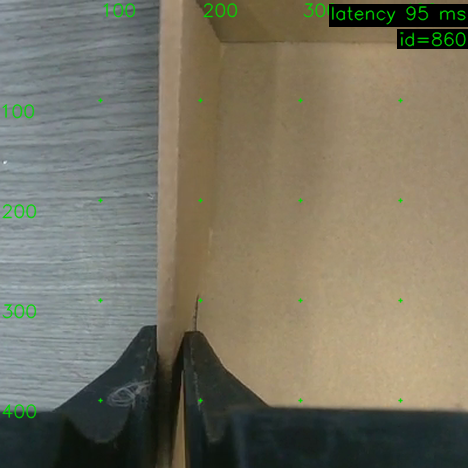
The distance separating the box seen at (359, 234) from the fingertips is 8 cm.
